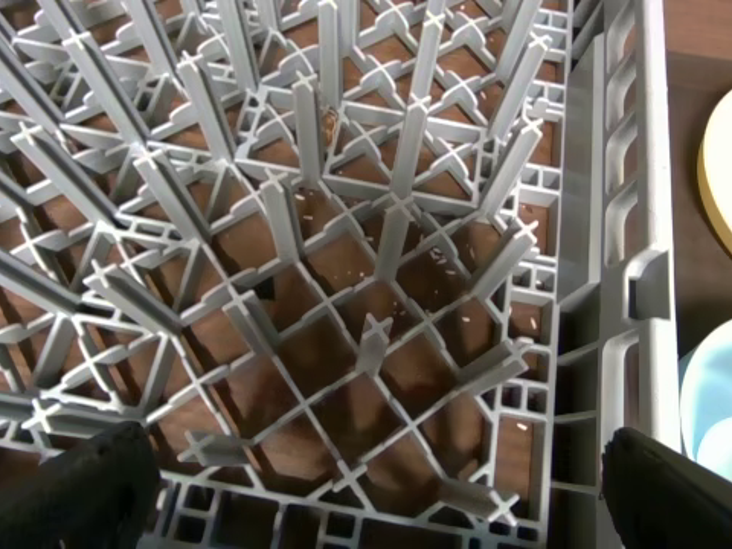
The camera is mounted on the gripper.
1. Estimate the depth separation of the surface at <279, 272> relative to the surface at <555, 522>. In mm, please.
About 47 millimetres
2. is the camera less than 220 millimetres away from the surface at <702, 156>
No
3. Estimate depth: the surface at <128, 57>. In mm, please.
About 325 millimetres
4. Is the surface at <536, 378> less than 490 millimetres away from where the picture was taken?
Yes
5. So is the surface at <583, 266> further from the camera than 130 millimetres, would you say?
Yes
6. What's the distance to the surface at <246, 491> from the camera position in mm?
About 232 millimetres
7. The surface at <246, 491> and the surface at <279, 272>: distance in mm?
About 114 millimetres
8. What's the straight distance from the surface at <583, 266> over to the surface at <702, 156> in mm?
About 135 millimetres
